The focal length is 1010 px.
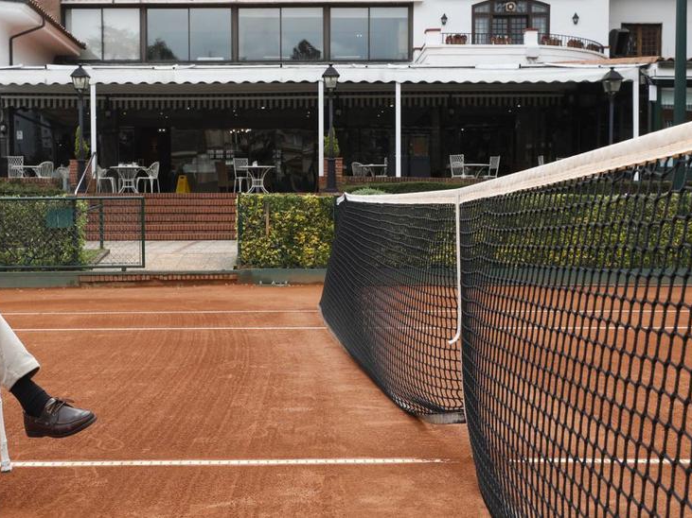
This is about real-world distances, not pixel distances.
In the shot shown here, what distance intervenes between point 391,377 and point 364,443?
145 cm

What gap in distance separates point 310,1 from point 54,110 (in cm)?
803

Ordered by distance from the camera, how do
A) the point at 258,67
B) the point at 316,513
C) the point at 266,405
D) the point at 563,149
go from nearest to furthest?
the point at 316,513 → the point at 266,405 → the point at 258,67 → the point at 563,149

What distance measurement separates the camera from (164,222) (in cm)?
2095

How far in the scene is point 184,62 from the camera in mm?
29079

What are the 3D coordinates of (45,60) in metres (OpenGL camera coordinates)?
(-9.19, 6.10, -30.51)

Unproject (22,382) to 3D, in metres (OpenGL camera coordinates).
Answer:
(-1.25, -0.48, -3.84)

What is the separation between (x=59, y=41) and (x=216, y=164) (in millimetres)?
5791

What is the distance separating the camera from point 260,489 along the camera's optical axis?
13.1ft

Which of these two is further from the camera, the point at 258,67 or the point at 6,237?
the point at 258,67

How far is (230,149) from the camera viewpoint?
95.4ft

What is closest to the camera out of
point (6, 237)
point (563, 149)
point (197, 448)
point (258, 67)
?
point (197, 448)

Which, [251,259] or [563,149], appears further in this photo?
[563,149]

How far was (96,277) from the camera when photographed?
14469 mm

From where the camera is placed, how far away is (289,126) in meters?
28.8

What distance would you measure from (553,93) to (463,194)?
2283 centimetres

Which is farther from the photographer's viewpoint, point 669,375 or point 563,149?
point 563,149

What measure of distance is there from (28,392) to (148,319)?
6504 millimetres

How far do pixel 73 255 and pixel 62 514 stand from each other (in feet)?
37.2

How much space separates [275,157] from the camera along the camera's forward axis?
95.1 feet

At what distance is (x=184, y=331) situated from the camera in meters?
9.23

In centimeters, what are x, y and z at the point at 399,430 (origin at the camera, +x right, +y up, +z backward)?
(26, -86, -506)

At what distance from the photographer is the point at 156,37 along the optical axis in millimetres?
29499
